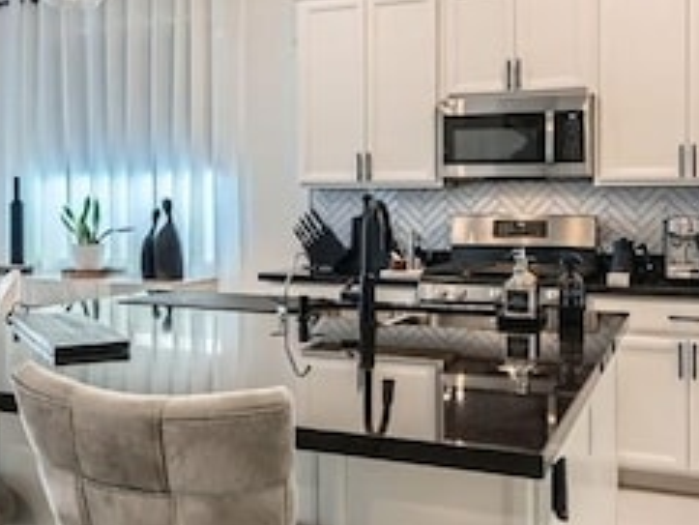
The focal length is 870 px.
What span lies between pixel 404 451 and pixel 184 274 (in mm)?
4075

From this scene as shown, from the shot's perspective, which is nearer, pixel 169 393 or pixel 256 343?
pixel 169 393

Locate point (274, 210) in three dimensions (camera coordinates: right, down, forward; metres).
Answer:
(-0.46, -0.33, 5.26)

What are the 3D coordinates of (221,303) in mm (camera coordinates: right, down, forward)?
(-456, 136, 3088)

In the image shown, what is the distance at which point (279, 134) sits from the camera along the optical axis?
17.1ft

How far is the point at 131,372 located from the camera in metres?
1.87

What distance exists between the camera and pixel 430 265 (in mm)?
4698

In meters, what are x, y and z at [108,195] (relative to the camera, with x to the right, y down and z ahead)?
(-1.58, -0.45, 5.63)

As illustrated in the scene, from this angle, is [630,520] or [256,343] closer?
[256,343]

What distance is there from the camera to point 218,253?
536 centimetres

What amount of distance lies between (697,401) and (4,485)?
288cm

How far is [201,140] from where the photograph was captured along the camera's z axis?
17.5ft

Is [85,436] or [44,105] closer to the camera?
[85,436]

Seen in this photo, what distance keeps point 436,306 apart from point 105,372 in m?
1.14

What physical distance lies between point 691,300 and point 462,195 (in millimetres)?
1403

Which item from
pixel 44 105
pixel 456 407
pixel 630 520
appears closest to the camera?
pixel 456 407

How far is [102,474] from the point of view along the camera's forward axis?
1332 millimetres

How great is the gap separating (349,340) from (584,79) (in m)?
2.45

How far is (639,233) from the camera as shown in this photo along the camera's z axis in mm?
4448

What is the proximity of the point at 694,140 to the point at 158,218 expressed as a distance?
3.13 m

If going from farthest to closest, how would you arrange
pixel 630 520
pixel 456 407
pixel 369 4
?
pixel 369 4, pixel 630 520, pixel 456 407

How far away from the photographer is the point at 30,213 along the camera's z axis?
5886 millimetres

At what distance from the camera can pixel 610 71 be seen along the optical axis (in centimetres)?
412
